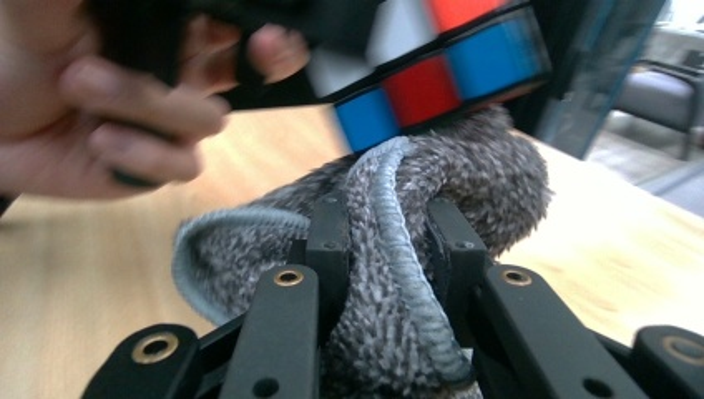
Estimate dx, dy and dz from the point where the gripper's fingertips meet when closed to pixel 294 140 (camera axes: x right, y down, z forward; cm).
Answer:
(-7.4, -7.5, 30.9)

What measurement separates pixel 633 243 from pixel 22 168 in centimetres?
44.5

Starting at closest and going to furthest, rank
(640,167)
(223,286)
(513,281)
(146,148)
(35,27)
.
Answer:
(513,281)
(223,286)
(35,27)
(146,148)
(640,167)

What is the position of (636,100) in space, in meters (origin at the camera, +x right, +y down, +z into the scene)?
(2.059, -0.710, 2.577)

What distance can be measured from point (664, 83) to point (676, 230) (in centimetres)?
289.3

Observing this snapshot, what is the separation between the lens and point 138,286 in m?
0.218

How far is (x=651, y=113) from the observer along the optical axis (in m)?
2.543

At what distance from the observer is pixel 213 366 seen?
0.065m

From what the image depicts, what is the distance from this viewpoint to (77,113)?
0.512 feet

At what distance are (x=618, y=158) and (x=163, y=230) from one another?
2824 millimetres

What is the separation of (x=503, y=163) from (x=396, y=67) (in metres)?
0.042

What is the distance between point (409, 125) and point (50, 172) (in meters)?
0.163

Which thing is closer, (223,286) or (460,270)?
(460,270)

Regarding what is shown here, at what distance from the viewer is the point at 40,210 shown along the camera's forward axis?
264mm

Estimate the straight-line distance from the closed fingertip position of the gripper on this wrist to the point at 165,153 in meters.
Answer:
0.105

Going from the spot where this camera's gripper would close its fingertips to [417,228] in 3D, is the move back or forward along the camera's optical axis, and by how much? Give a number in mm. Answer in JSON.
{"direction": "back", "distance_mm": 27}

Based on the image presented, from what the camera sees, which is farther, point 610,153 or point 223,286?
point 610,153

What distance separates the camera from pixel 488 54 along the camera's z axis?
9.2cm

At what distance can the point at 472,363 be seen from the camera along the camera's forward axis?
7.1 centimetres

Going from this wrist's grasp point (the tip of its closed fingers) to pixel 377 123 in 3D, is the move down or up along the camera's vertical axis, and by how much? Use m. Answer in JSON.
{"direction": "up", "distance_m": 0.028}

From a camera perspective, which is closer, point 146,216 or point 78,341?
point 78,341

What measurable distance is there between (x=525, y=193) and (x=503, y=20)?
0.050 meters

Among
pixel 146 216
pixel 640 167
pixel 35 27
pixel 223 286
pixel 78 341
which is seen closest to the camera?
pixel 223 286

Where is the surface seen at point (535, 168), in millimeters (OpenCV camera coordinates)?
(58, -10, 114)

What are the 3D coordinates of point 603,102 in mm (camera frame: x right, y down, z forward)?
(1152, -442, 1632)

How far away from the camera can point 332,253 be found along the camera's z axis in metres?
0.073

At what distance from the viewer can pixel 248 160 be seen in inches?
14.45
